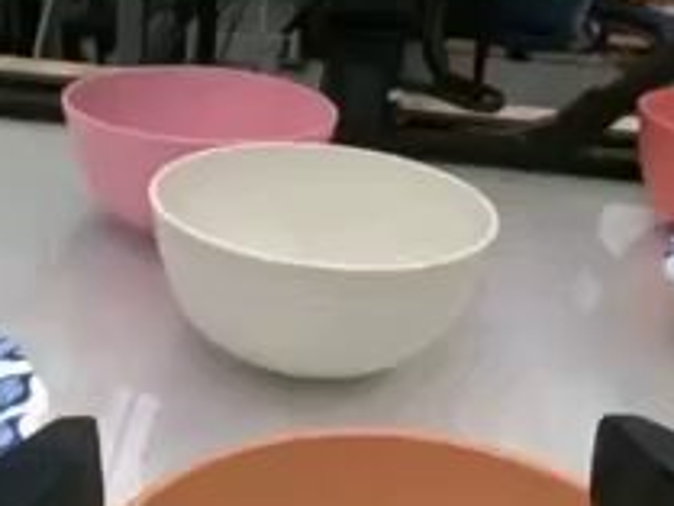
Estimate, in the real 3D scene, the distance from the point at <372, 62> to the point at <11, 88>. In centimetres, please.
approximately 29.4 cm
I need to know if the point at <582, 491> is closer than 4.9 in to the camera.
no
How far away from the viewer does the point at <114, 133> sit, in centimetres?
approximately 53.0 cm
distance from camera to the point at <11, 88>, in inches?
approximately 32.0 in
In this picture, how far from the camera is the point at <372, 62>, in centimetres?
approximately 72.5 cm
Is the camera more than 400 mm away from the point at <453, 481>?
no
